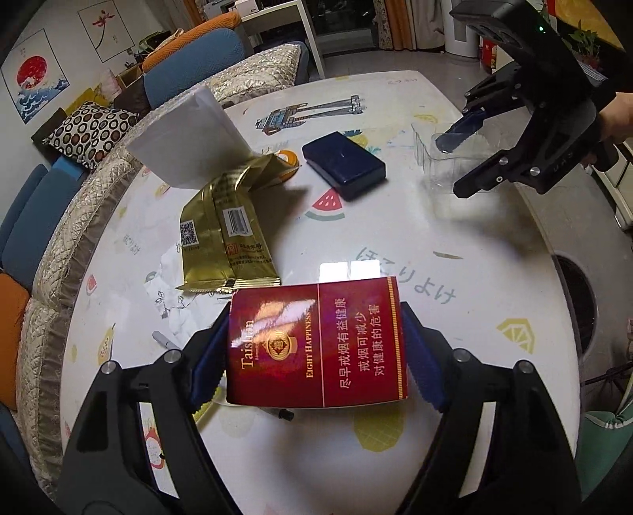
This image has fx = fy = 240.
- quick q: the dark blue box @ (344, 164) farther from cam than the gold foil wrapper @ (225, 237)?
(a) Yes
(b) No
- a
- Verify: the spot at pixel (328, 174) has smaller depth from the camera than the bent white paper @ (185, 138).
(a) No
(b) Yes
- a
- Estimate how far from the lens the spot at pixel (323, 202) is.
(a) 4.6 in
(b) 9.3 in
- b
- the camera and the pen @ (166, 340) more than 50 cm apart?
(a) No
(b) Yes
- a
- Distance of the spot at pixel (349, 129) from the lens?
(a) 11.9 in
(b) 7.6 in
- a
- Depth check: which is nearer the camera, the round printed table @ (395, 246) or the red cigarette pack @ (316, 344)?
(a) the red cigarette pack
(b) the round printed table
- a
